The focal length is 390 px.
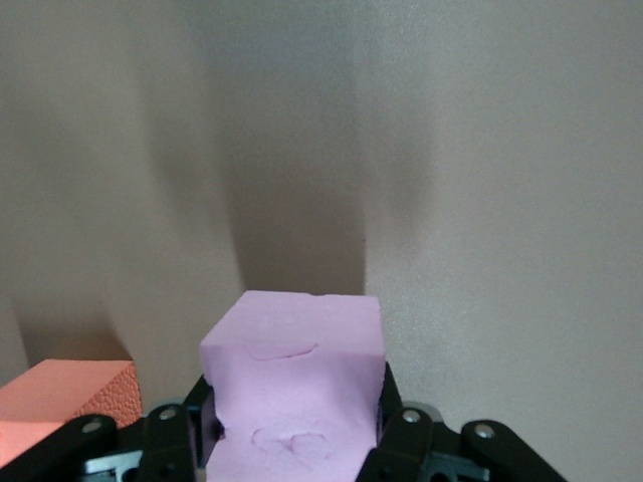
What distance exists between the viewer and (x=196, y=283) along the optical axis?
227 millimetres

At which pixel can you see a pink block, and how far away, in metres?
(296,350), 0.126 metres

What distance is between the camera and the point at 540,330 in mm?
212

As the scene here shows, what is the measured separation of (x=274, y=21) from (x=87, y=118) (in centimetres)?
11.4

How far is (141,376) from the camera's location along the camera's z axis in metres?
0.247

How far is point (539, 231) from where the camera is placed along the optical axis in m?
0.200

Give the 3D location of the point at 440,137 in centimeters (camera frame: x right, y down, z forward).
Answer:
(5.8, -5.4, 19.4)

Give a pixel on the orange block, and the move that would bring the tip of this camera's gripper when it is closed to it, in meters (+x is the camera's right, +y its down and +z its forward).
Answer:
[59, 398], offset (-0.133, 0.021, 0.045)

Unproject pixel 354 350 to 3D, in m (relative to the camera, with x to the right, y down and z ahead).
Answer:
(0.009, 0.034, 0.124)

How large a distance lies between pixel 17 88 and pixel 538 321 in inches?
12.24

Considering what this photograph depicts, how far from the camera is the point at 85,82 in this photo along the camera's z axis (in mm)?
206

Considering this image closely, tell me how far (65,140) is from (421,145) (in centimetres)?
19.4

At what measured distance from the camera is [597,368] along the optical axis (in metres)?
0.213

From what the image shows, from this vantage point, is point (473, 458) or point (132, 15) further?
point (132, 15)

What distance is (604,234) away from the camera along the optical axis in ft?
0.644

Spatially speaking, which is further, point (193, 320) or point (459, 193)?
point (193, 320)

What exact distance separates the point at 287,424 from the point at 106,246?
0.534 feet

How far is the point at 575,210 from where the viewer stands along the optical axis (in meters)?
0.195

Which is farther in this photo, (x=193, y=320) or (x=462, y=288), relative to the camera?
(x=193, y=320)
